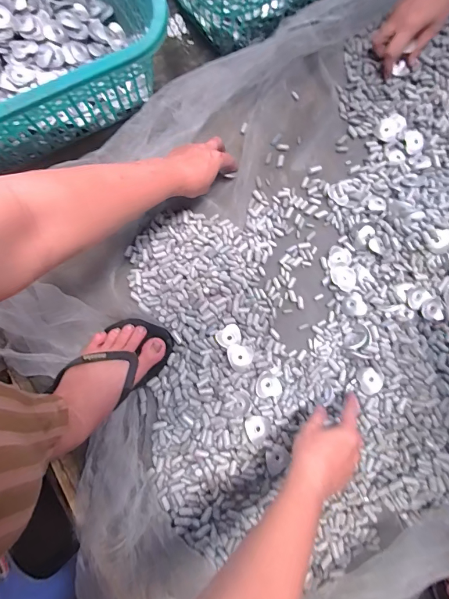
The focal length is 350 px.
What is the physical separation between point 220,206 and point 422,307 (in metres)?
0.333

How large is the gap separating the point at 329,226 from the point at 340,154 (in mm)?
125

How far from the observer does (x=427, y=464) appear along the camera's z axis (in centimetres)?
46.2

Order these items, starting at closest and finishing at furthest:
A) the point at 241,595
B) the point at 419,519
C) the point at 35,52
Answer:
the point at 241,595, the point at 419,519, the point at 35,52

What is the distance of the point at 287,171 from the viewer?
55.9 cm

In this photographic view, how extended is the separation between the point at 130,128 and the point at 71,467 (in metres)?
0.489

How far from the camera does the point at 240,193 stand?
54.4 cm

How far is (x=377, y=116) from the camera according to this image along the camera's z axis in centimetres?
55.7

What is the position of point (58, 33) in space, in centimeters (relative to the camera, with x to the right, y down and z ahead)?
(-25.3, -40.8, 53.0)

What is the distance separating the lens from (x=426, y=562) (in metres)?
0.426

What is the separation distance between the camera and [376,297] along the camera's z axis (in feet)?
1.666

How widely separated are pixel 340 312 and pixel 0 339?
0.487 meters

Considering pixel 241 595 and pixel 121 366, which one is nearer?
pixel 241 595

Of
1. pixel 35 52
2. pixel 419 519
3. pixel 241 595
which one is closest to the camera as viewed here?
pixel 241 595

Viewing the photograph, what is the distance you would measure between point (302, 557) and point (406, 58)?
665 millimetres

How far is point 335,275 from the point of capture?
0.524 meters

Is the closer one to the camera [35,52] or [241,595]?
[241,595]

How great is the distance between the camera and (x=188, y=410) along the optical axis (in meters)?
0.487

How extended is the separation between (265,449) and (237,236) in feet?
1.005

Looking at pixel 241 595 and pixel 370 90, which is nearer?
pixel 241 595

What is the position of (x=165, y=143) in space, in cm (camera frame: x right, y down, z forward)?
(-9.2, -24.3, 54.1)

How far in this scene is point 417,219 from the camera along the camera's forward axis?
0.494m

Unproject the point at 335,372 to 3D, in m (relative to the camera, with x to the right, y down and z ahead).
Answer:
(0.159, 0.104, 0.503)
